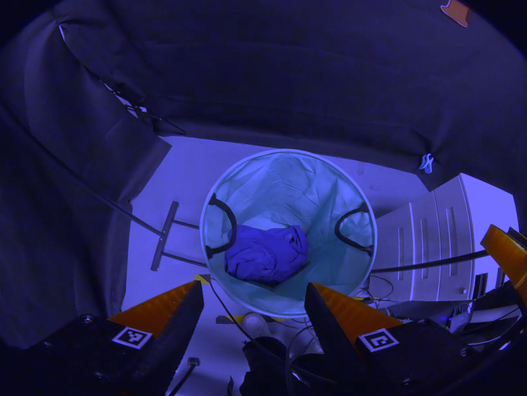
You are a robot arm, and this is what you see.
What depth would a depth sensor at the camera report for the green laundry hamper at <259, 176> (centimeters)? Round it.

roughly 48 centimeters

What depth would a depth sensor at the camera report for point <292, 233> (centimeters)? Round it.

roughly 75 centimeters

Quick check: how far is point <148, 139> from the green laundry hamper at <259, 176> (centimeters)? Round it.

roughly 68 centimeters

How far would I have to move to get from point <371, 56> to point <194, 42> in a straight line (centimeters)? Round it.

roughly 57 centimeters

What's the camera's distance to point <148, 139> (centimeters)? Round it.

roughly 85 centimeters

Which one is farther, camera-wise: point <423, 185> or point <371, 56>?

point <423, 185>

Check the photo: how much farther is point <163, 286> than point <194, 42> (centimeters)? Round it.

roughly 24 centimeters

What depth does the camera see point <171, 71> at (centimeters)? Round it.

roughly 60 centimeters

